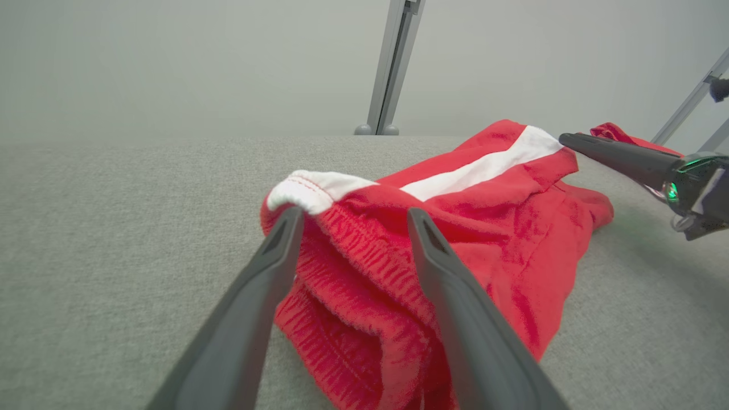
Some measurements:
range to the point at column 541, row 154 ... 26 centimetres
depth order the point at column 172, row 39 vs the point at column 492, row 242 - farther ... the point at column 172, row 39
nearer item, the point at column 502, row 191 vs the point at column 71, row 117 ... the point at column 502, row 191
spatial distance the point at column 195, row 228 to the point at column 172, row 39 ... 44 centimetres
camera-to-point at column 482, row 228 distance ... 17 centimetres
camera range to the point at column 195, row 228 ... 19 centimetres
